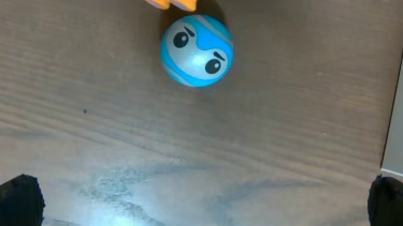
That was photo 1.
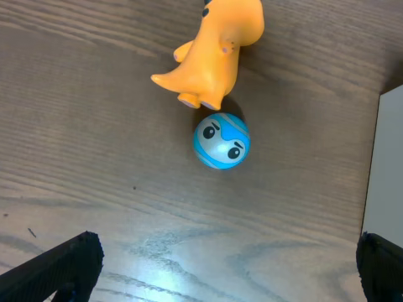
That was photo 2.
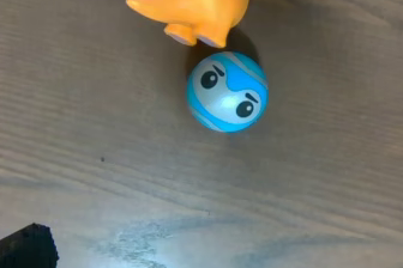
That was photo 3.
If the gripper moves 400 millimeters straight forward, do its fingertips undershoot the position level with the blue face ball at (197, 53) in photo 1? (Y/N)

N

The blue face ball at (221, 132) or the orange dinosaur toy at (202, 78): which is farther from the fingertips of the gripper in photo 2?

the orange dinosaur toy

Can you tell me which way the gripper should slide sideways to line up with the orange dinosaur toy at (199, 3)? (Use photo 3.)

left

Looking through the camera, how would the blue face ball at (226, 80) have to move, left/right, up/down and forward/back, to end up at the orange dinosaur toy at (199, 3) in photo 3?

left: 18 millimeters, up: 54 millimeters, forward: 8 millimeters

